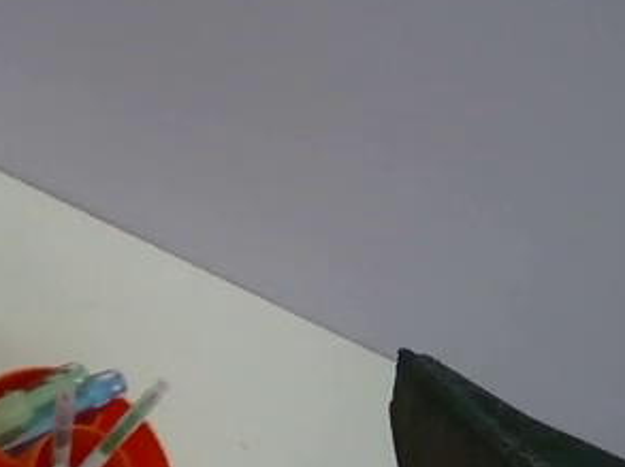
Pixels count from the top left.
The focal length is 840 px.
### Tell which is farther away: the spot at (60, 135) or the spot at (515, 374).
(A) the spot at (60, 135) (B) the spot at (515, 374)
(B) the spot at (515, 374)

### Which has more distance from the camera: the spot at (470, 461) or the spot at (312, 199)?
(A) the spot at (470, 461) (B) the spot at (312, 199)
(B) the spot at (312, 199)

### Compute the depth of the spot at (487, 421) in camera coordinates.
(A) 285 millimeters (B) 67 millimeters (C) 109 millimeters (D) 176 millimeters
(C) 109 millimeters

### Estimate the distance between the camera and the spot at (250, 346).
(A) 334 millimeters (B) 722 millimeters
(B) 722 millimeters

### Depth estimate for the spot at (94, 67), please.
(A) 554 millimeters (B) 879 millimeters
(A) 554 millimeters

### Work out how far the spot at (94, 67) is from the spot at (312, 199).
(A) 57 millimeters (B) 198 millimeters (C) 106 millimeters
(B) 198 millimeters

